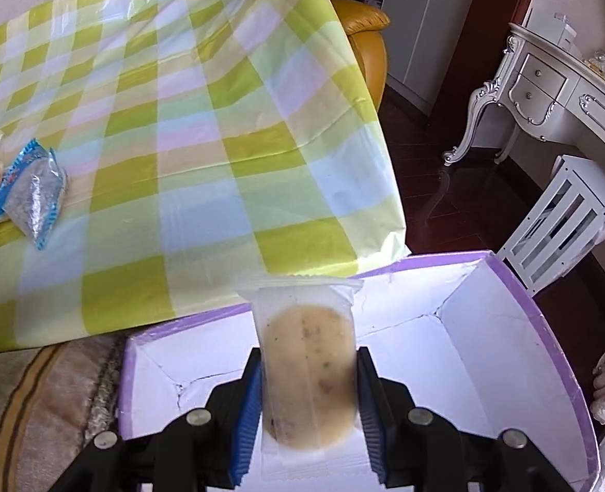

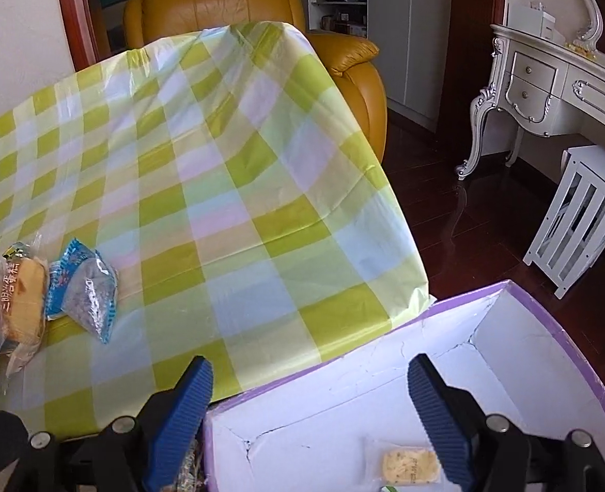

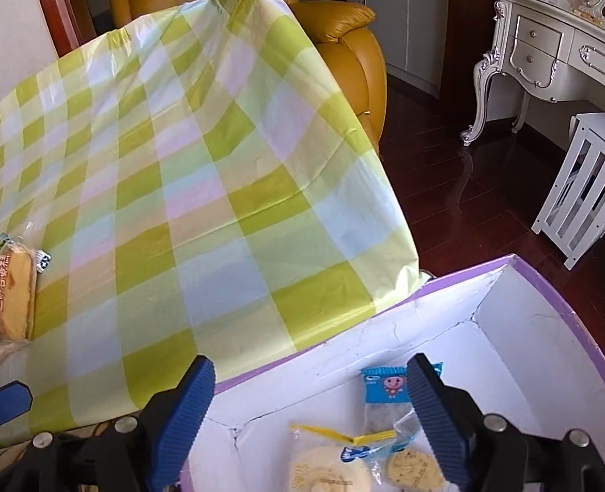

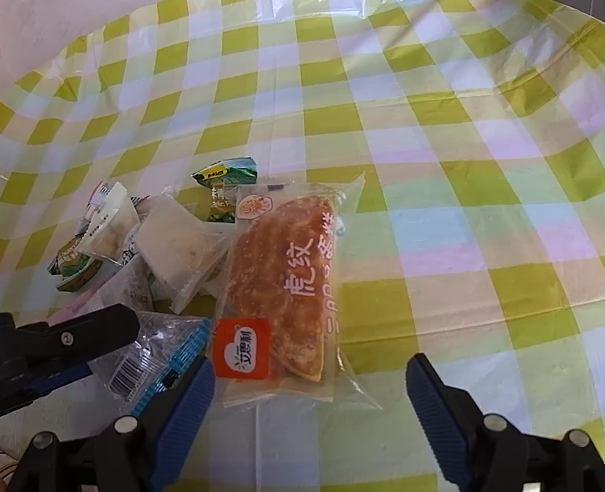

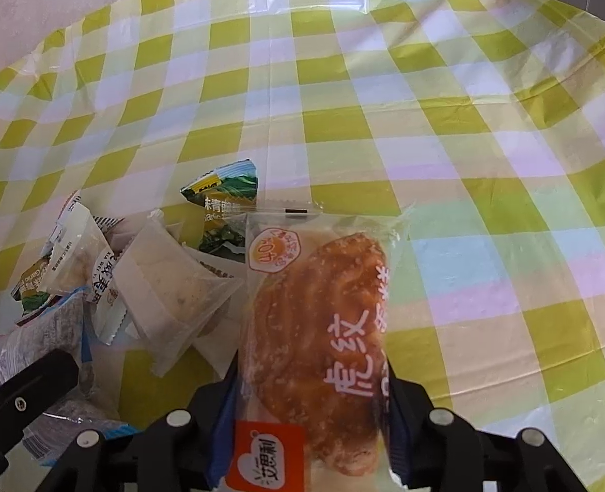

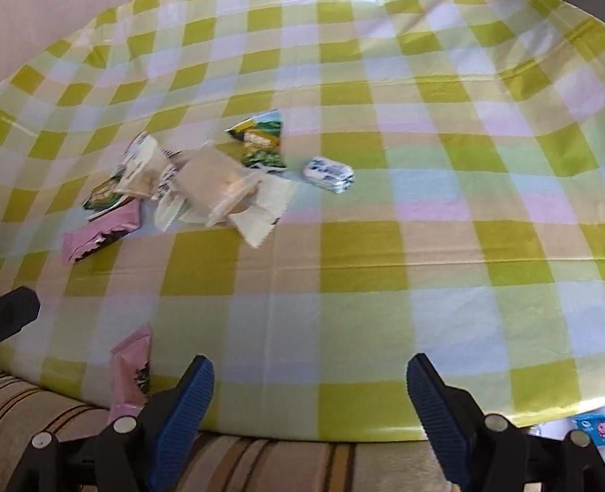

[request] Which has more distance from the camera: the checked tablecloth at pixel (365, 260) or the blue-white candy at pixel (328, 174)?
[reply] blue-white candy
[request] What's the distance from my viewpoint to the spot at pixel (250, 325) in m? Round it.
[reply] 0.19
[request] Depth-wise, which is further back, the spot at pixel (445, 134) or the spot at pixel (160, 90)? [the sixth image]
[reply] spot at pixel (160, 90)
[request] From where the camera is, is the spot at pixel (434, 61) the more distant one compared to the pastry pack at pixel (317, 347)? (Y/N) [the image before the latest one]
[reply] Y
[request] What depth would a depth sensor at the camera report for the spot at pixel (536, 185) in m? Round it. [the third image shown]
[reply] 1.14
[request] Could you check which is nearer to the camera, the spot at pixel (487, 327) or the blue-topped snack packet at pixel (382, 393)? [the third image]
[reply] blue-topped snack packet at pixel (382, 393)
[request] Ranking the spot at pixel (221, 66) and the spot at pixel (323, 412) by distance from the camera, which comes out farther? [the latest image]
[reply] spot at pixel (221, 66)
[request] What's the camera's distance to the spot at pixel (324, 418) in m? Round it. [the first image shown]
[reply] 0.10
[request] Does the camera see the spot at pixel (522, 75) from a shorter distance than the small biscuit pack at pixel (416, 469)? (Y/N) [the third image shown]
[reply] N
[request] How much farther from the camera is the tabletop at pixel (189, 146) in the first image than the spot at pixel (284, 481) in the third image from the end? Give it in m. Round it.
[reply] 0.13
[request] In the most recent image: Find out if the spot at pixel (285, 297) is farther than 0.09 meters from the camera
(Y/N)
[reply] Y
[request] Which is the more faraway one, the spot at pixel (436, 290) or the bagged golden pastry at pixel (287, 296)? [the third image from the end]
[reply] spot at pixel (436, 290)
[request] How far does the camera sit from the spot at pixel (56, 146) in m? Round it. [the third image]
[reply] 0.42
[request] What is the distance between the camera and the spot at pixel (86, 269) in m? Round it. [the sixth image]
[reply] 0.24
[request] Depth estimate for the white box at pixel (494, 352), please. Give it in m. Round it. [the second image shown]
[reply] 0.30
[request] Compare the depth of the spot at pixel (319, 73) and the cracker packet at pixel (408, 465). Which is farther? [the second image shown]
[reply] spot at pixel (319, 73)
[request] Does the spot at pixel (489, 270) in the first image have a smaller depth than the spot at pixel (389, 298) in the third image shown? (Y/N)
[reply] N
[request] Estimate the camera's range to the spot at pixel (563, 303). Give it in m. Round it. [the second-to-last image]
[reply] 0.14
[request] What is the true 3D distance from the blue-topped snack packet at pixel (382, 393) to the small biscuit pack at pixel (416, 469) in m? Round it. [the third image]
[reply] 0.08
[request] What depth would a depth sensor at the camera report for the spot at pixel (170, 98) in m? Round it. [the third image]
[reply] 0.39
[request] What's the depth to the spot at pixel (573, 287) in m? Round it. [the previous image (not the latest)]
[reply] 0.15
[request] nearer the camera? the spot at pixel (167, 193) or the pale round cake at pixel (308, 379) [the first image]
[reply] pale round cake at pixel (308, 379)
